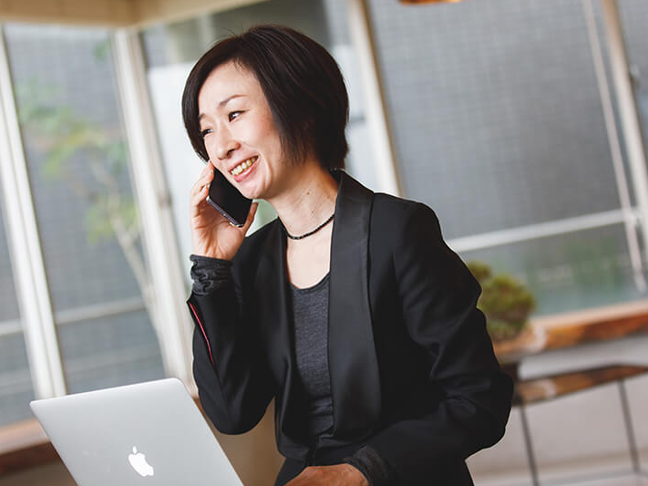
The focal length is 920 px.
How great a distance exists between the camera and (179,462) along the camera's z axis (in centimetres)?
120

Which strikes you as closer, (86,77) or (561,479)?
(561,479)

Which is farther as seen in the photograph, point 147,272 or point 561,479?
point 147,272

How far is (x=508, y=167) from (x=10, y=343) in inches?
93.0

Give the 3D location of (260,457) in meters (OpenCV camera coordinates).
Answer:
(-0.20, 0.67, 2.88)

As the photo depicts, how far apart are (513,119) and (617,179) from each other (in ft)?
1.77

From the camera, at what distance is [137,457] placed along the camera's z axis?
1.24 m

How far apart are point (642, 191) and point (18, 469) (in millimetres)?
2835

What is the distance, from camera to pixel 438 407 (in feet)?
4.41

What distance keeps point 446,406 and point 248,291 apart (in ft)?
1.31

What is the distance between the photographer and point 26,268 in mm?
4082

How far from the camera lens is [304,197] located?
1.47 m

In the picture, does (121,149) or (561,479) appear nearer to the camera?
(561,479)

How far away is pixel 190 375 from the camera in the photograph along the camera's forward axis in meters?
4.39

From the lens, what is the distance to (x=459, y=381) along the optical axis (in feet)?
4.36

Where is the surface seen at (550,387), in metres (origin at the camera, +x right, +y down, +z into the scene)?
(0.79, 0.50, 3.21)

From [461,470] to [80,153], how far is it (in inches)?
133

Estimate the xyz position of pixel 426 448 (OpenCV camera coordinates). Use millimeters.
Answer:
(145, 288, 1297)

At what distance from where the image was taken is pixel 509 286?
10.7 feet

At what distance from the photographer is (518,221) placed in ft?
13.9

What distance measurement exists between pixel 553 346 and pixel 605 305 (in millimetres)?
482
